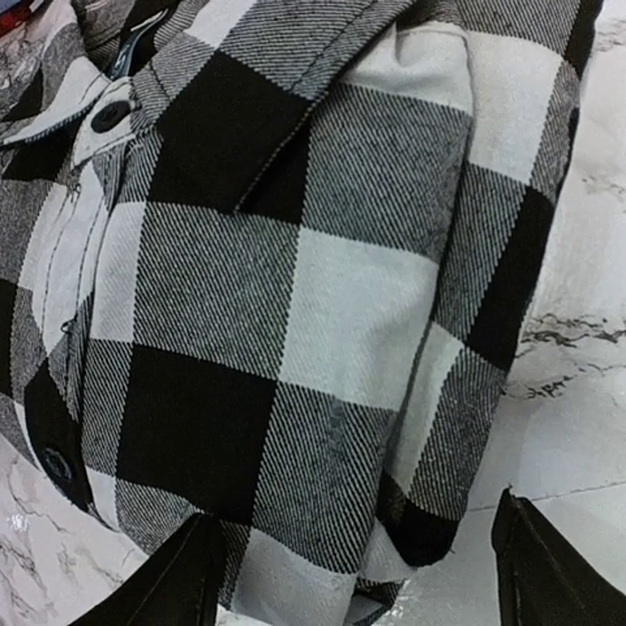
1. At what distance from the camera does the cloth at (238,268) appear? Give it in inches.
around 3.9 in
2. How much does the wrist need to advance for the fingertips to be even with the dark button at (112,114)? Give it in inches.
around 2.4 in
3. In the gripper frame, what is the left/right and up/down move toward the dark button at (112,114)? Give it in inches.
left 2.6 in and up 3.6 in
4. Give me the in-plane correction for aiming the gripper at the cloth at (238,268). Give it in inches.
left 1.0 in and up 2.1 in
